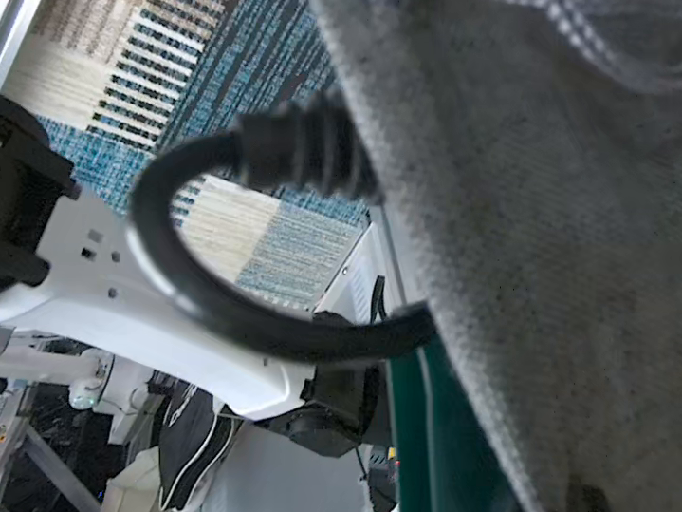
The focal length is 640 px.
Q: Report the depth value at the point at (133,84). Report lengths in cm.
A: I'd say 75.2 cm.
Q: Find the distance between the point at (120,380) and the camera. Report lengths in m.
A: Somewhere near 1.548 m.
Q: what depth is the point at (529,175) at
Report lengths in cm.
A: Approximately 8.4 cm.
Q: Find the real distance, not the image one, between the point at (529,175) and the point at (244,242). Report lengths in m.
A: 0.818 m or so.
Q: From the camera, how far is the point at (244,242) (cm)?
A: I'd estimate 89.2 cm.
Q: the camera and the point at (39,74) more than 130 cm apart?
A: no
